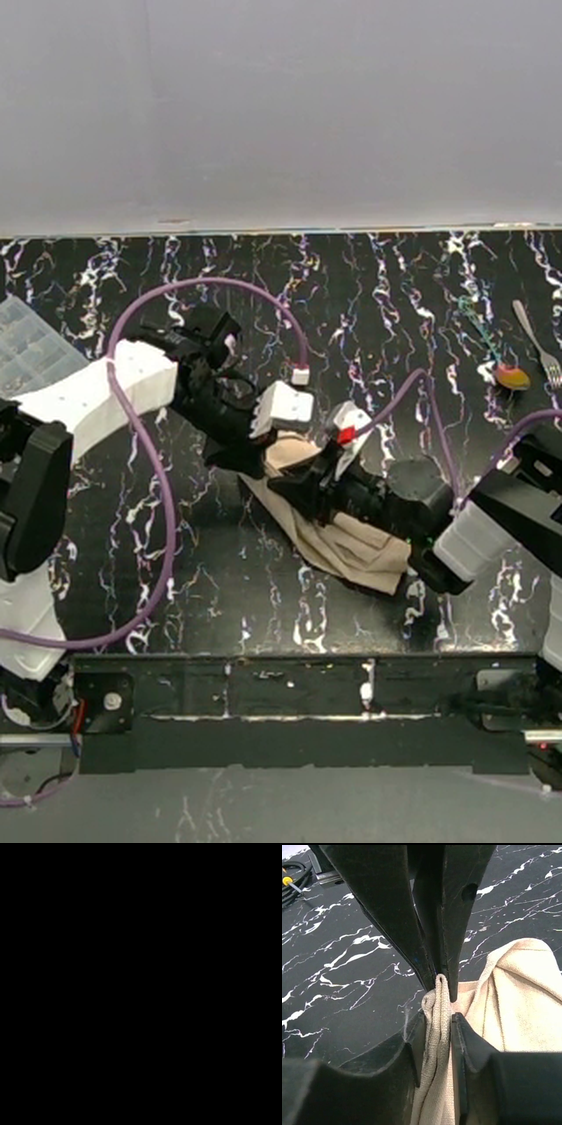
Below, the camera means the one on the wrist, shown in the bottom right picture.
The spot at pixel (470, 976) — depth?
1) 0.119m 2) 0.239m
2
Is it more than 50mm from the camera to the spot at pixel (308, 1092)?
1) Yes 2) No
2
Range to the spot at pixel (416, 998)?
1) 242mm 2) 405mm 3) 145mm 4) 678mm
1
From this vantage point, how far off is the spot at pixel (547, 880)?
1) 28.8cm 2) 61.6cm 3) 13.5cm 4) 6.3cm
1
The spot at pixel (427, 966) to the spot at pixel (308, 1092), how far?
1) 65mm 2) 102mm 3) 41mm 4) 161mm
2
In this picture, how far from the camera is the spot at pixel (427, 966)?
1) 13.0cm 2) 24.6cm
1
